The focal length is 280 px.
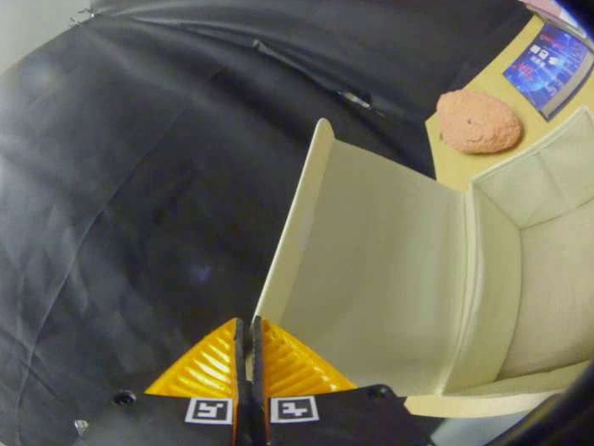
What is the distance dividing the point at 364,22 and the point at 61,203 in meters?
0.93

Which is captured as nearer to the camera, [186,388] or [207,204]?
[186,388]

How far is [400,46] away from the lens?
592 mm

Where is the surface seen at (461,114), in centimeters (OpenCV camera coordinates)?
(33.1, -23.0, 42.9)

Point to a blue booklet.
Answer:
(552, 67)

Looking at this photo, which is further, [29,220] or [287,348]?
[29,220]

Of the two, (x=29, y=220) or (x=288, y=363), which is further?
(x=29, y=220)

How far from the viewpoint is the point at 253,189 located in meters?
0.56

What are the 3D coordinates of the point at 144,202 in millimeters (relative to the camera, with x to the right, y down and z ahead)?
(-300, -46, 489)

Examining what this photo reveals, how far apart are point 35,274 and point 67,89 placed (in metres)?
0.56

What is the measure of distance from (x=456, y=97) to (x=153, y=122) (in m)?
0.66

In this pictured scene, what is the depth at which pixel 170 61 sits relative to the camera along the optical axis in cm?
55.9

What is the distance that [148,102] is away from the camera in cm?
52.4

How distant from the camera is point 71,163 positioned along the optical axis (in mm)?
457

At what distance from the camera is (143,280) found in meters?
0.46

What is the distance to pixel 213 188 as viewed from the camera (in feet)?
1.75

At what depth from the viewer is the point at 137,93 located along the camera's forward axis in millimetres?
517

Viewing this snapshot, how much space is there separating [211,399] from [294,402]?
0.99 inches
